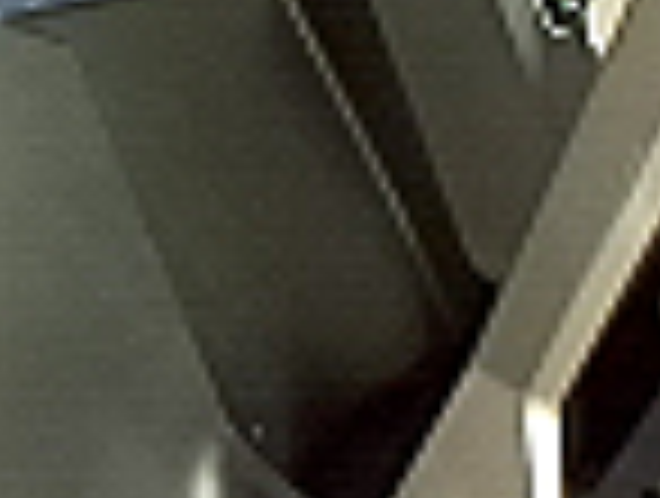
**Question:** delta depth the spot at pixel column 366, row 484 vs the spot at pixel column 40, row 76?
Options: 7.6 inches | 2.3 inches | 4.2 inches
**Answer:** 2.3 inches

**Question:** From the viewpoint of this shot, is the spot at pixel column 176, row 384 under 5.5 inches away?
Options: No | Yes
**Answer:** No

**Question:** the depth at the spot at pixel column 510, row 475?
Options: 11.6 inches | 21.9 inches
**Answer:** 11.6 inches

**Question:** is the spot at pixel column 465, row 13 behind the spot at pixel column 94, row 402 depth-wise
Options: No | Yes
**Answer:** Yes

